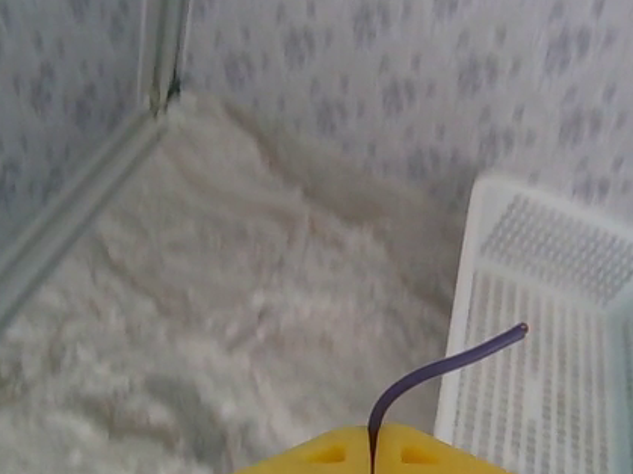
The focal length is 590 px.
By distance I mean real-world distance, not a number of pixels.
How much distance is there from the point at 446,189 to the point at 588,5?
0.260 metres

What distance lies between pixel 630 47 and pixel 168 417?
1.636 feet

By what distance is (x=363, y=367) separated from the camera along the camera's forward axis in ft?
1.773

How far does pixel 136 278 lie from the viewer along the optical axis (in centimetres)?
53.3

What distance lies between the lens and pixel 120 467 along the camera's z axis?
44.3 cm

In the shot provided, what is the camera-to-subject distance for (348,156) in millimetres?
693

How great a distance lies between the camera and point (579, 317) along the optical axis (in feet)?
2.086

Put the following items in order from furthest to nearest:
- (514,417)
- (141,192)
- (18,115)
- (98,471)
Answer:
(141,192)
(514,417)
(18,115)
(98,471)

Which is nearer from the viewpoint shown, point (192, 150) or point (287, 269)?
point (287, 269)

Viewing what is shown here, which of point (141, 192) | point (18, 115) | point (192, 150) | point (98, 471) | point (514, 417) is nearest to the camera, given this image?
point (98, 471)

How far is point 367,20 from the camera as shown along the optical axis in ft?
1.872

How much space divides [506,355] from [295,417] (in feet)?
0.744

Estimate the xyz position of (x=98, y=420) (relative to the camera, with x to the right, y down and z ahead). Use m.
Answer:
(-0.163, 0.138, 0.458)

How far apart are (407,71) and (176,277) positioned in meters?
0.303

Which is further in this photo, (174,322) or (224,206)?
(224,206)

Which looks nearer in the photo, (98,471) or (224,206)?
(98,471)

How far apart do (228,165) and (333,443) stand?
0.567 m

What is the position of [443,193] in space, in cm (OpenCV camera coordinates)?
(15.1, -5.1, 69.7)

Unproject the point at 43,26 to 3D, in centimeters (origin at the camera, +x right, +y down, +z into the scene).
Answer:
(-20.6, -16.0, 46.3)

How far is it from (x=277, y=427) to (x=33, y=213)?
12.33 inches

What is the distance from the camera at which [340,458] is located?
0.265 ft

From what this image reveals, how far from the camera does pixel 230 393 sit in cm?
49.6

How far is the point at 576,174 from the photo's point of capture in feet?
2.010
